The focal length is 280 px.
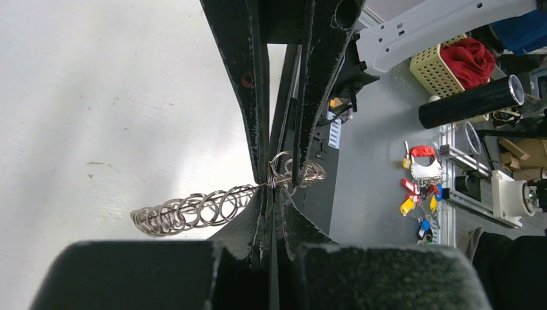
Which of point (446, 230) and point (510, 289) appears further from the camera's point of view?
point (510, 289)

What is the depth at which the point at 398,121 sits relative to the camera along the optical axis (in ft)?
2.308

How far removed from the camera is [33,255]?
0.300 m

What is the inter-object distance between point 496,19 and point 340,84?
8.14 inches

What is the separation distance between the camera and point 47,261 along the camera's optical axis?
30.5 centimetres

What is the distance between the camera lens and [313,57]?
0.344ft

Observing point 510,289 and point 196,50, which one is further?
point 510,289

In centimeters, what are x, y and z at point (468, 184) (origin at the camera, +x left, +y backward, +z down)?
(-57.2, -83.1, 8.0)

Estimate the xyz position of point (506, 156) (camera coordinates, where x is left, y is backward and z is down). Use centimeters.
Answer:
(-259.8, -314.6, -1.1)

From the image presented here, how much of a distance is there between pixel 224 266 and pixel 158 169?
0.379 m

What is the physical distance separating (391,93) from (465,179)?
14.57 inches

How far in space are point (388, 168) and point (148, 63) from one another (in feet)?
1.754

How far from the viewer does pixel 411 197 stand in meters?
0.672

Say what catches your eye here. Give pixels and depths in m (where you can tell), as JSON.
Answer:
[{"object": "keyring", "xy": [194, 209]}, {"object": "black cylinder", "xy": [471, 104], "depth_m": 0.658}, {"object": "yellow basket", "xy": [441, 68], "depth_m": 0.729}]

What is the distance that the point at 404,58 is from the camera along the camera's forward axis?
40.3 centimetres

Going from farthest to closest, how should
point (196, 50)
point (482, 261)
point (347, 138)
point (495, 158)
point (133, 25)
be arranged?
point (495, 158) → point (482, 261) → point (347, 138) → point (196, 50) → point (133, 25)

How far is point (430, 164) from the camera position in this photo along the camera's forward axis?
0.745 metres

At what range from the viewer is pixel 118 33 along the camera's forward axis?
384 millimetres
